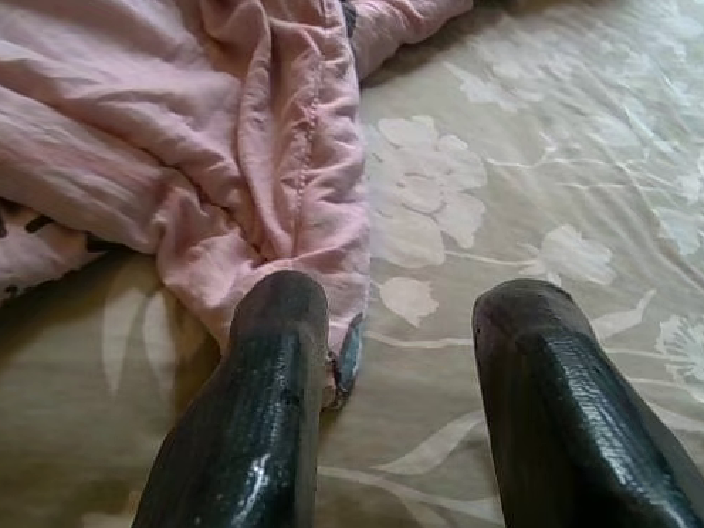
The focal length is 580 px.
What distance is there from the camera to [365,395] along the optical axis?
0.251 metres

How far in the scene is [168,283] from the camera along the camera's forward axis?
25.5 centimetres

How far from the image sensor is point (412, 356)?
0.264 metres

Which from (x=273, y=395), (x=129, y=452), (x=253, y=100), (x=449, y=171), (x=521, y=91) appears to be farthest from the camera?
(x=521, y=91)

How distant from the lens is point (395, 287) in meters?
0.283

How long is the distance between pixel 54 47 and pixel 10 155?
2.32 inches

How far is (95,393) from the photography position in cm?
23.7

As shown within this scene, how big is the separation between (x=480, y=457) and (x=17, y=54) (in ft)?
0.861

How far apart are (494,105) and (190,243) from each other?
23.7cm

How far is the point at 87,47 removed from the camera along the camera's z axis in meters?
0.261

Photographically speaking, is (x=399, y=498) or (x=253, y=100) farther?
(x=253, y=100)

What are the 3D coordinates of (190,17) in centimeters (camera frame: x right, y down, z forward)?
(-8.4, -12.8, 29.7)

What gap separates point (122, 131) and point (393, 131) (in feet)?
0.542

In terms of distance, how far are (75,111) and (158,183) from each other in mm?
44

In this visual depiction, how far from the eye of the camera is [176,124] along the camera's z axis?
10.18 inches

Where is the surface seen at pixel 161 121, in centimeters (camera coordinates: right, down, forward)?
(-8.5, -6.3, 25.5)

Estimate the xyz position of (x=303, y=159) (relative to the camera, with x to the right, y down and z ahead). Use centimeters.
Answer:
(-2.3, -4.9, 27.0)

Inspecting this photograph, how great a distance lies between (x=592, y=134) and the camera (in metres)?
0.390

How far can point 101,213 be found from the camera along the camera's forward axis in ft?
0.793

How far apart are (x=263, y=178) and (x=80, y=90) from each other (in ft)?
0.278

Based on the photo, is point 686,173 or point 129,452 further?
point 686,173

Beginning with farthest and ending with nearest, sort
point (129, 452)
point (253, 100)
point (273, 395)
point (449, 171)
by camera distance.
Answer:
1. point (449, 171)
2. point (253, 100)
3. point (129, 452)
4. point (273, 395)

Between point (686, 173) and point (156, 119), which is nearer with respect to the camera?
point (156, 119)
